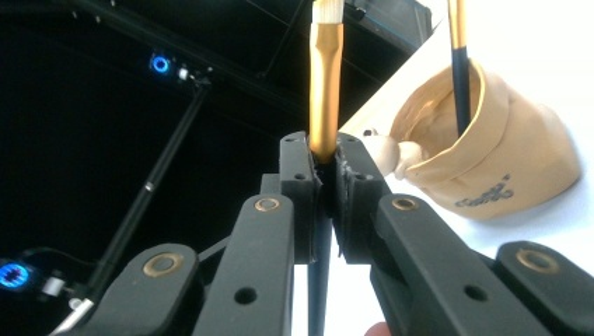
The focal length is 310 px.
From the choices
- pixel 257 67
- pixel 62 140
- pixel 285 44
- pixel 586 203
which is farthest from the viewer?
pixel 257 67

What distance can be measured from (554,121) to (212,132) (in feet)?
4.310

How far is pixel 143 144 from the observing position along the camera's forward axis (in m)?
1.200

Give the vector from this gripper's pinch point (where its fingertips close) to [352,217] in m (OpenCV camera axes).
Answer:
(0.007, 0.007, -0.027)

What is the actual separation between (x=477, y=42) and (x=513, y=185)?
0.632 ft

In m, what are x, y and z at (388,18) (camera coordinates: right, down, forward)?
(0.477, -0.772, 1.570)

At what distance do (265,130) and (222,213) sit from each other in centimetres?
47.6

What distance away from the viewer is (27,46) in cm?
110.4

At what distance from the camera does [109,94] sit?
119.8 cm

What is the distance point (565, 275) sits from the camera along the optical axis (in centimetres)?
5.6

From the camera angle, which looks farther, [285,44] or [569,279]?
[285,44]

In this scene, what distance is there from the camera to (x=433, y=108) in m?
0.205

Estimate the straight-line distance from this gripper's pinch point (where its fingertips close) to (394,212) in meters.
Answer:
0.042

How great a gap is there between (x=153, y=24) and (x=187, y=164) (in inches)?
24.13

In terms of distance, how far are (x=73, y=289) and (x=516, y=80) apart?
1.281 m

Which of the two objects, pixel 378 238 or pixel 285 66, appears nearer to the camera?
pixel 378 238

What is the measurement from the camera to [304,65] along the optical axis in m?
1.392

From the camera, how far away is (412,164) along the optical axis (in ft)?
0.572

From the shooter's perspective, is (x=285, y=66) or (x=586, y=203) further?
(x=285, y=66)

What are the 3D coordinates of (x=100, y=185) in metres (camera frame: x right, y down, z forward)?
(-0.713, 0.064, 1.098)

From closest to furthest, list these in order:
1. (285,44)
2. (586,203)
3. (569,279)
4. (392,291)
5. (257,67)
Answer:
(569,279) < (392,291) < (586,203) < (285,44) < (257,67)

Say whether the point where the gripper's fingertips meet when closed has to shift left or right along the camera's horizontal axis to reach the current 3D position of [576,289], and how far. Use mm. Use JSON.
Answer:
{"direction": "right", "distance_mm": 40}

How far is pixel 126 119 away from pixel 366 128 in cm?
108.6

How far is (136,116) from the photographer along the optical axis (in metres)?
1.224

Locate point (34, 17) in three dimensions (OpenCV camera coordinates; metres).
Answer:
(-0.983, -0.564, 1.136)

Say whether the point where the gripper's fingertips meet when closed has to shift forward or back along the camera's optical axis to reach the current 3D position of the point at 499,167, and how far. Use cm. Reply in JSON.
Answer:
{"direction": "forward", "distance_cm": 4.3}

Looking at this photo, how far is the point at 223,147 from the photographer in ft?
4.474
